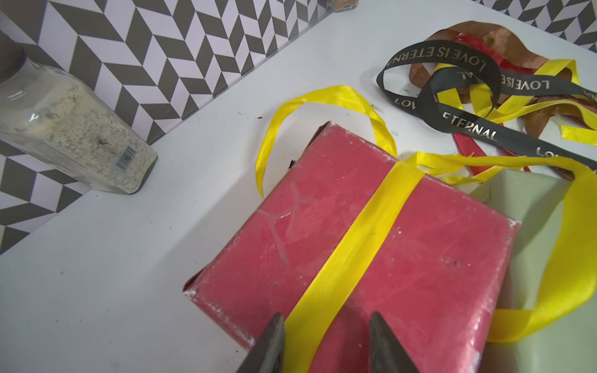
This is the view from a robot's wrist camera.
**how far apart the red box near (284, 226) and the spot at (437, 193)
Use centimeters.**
Roughly 9.6 centimeters.

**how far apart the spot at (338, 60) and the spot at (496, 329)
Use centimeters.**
Roughly 32.5 centimeters.

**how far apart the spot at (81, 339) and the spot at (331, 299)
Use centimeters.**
Roughly 20.8 centimeters.

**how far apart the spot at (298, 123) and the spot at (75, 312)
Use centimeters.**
Roughly 26.4 centimeters.

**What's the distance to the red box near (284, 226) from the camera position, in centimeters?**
Roughly 12.2 centimeters.

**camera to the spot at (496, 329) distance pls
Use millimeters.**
Roughly 115 millimeters.

